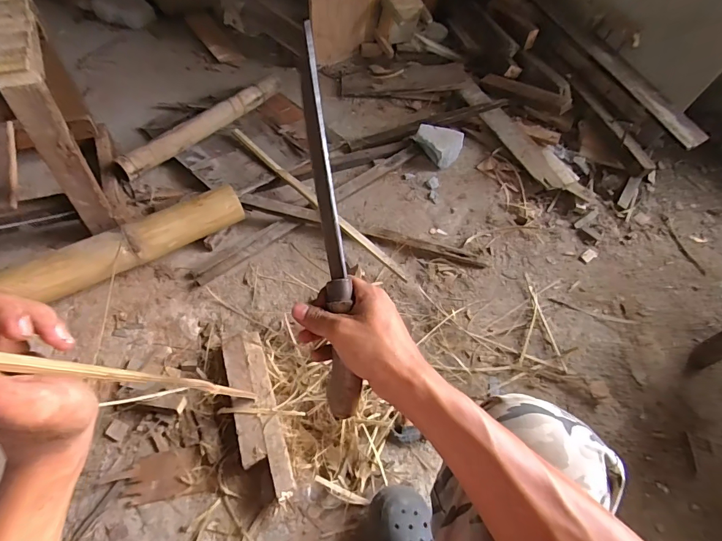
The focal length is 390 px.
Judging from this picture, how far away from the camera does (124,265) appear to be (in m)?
0.826

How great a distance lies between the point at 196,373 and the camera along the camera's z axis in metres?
0.799

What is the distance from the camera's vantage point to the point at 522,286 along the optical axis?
37.63 inches

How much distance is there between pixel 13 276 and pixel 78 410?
0.728m

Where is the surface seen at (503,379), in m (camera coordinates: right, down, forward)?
(0.314, 0.241, 0.859)

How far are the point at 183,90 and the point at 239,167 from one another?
1.545ft

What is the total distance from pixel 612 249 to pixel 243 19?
4.969 ft

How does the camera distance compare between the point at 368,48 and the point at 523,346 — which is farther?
the point at 368,48

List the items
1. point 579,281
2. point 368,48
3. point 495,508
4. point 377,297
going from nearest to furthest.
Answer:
point 495,508 → point 377,297 → point 579,281 → point 368,48

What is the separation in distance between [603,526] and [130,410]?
0.788 metres

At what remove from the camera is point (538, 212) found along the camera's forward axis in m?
1.083

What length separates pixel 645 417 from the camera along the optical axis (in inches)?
32.00

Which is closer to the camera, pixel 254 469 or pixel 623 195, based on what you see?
pixel 254 469

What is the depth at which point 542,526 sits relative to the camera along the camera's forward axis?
26.0 cm

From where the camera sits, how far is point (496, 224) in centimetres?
106.3

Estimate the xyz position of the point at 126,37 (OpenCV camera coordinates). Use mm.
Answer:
(-876, -874, 1458)

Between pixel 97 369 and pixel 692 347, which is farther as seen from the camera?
pixel 692 347

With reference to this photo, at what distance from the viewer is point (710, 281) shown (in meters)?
0.991

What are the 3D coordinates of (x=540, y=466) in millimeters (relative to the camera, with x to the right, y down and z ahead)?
(130, 141, 281)

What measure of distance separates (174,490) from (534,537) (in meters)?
0.652

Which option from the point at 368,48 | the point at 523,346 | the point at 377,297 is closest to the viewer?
the point at 377,297

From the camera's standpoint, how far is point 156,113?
1.205 m

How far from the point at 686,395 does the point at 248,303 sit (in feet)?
3.261
